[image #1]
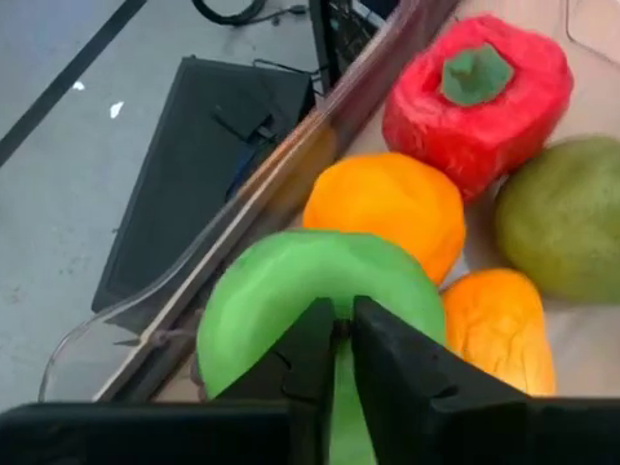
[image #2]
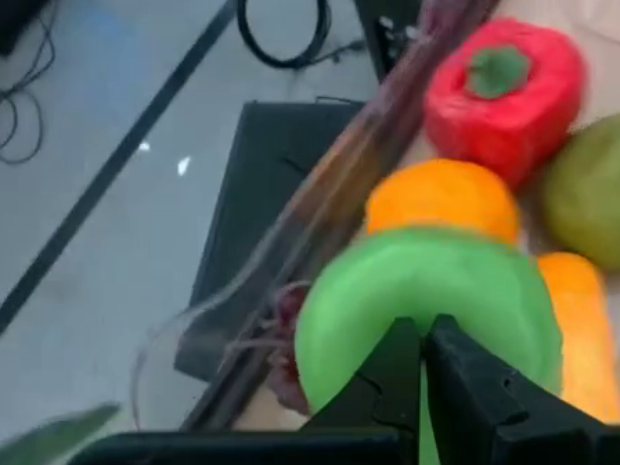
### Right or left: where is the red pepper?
right

